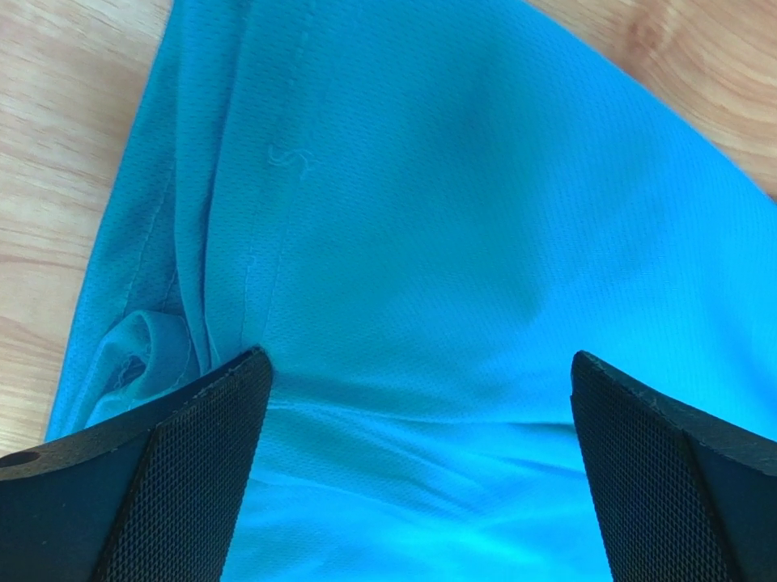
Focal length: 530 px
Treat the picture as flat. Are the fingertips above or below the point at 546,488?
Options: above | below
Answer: above
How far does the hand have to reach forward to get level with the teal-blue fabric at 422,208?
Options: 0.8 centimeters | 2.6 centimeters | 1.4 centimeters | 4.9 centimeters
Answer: 2.6 centimeters
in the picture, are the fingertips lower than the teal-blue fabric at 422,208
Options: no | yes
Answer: yes
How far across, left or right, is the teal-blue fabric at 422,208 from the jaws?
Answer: right 0.1 centimeters
